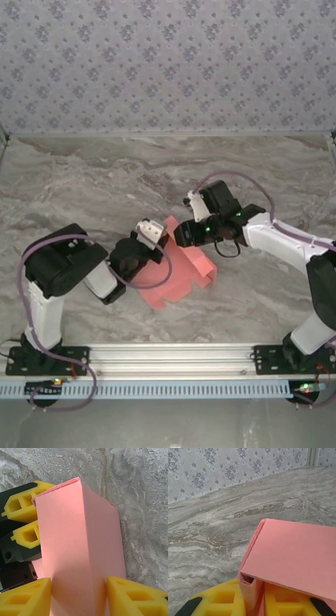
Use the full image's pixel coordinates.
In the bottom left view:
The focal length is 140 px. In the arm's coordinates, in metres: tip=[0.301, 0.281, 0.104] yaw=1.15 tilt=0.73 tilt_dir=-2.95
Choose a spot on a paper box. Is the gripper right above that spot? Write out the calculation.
Paper box: at (76, 534)
Going straight down, the gripper lands at: (78, 583)
Offset right in the image ≈ 0.005 m
Offset up in the image ≈ 0.032 m
Image right, in the arm's axes = (cos(yaw), sin(yaw)) = (cos(1.15), sin(1.15)) = (0.408, 0.913)
Image up, in the arm's axes = (-sin(yaw), cos(yaw)) = (-0.913, 0.408)
Move = offset right × image right + offset up × image up = 0.005 × (0.408, 0.913) + 0.032 × (-0.913, 0.408) = (-0.027, 0.018) m
New position = tip + move = (0.301, 0.281) + (-0.027, 0.018) = (0.274, 0.299) m
Length of the move = √((-0.027)² + 0.018²) = 0.032 m
Lined up (within 0.02 m)? 0.032 ≥ 0.02, so no
